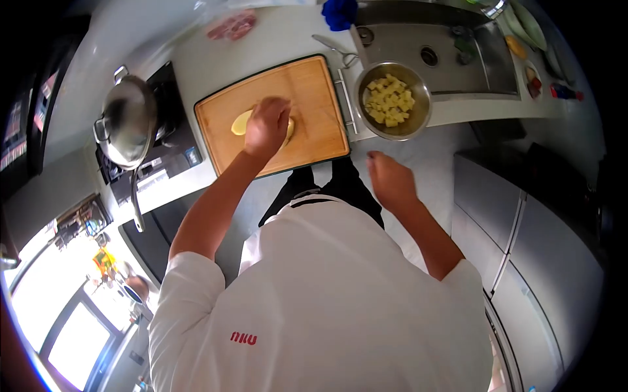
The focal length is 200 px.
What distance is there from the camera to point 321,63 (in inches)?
17.81

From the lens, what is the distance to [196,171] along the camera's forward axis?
2.435ft

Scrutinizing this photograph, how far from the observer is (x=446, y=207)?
1306 millimetres

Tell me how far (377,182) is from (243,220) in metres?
1.36

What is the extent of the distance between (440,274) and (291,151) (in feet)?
1.68

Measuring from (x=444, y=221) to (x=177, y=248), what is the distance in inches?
68.92

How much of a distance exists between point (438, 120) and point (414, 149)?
72.6 centimetres

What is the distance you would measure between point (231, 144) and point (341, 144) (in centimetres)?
33.9

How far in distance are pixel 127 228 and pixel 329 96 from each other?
1368 mm

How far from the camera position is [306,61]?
1.493ft

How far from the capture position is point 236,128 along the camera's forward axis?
20.76 inches

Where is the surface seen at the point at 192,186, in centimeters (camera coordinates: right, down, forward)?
(-46.3, -7.7, 73.0)

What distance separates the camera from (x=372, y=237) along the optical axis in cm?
29.6

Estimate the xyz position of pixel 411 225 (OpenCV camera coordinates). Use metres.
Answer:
(0.214, 0.040, 0.364)

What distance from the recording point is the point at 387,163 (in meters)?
0.36

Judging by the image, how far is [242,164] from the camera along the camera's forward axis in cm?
39.3

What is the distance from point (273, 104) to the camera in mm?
366

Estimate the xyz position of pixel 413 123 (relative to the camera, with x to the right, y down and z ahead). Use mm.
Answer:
(328, -251, 509)
